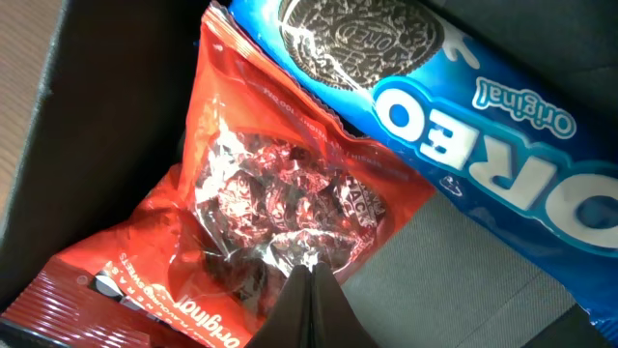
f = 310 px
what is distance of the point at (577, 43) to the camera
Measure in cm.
About 11.1 cm
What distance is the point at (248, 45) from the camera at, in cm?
About 10.8 cm
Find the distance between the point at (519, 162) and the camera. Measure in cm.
About 9.4 cm
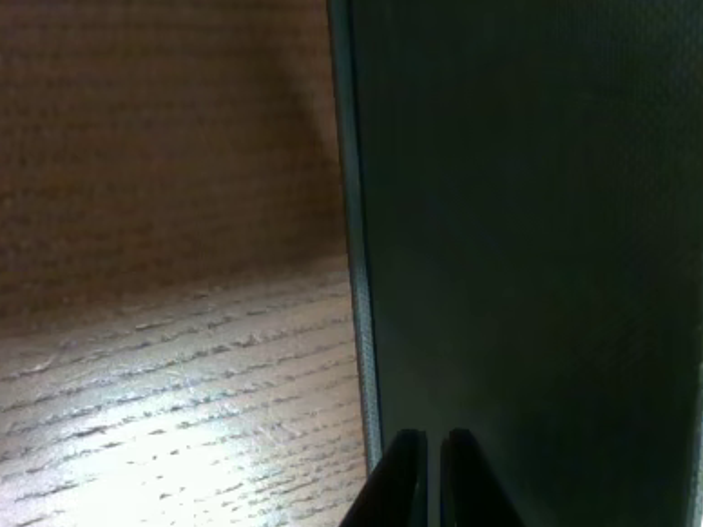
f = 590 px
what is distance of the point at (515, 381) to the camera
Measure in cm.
About 8.3 cm
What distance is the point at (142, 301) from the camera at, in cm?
About 11.1 cm
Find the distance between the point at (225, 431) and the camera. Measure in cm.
About 12.4 cm
